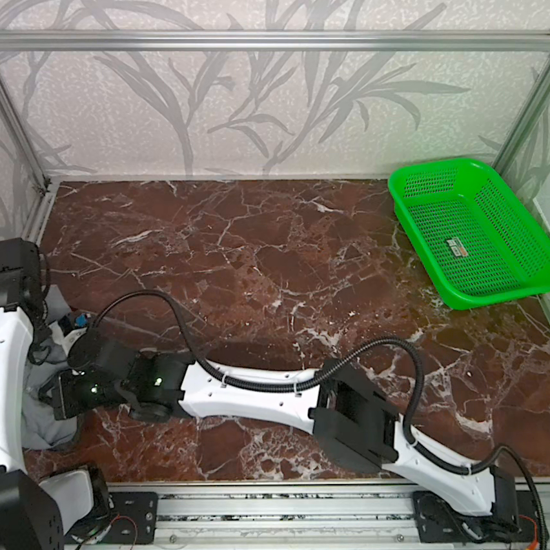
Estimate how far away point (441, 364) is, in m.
0.928
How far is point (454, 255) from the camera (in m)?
1.089
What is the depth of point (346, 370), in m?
0.537
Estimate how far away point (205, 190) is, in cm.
123.2
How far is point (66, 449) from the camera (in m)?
0.796
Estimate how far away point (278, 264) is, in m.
1.084
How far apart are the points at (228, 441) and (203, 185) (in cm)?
63.4
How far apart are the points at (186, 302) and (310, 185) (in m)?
0.457
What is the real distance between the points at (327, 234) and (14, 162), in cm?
78.7
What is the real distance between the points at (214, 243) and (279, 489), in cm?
52.9
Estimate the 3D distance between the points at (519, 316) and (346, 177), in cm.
51.4
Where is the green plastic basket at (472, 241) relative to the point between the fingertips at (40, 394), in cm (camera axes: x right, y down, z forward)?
85.6, -23.0, 35.7
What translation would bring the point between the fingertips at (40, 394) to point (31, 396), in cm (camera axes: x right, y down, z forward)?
-0.8, -0.3, -1.5
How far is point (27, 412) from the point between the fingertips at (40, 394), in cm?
3.1
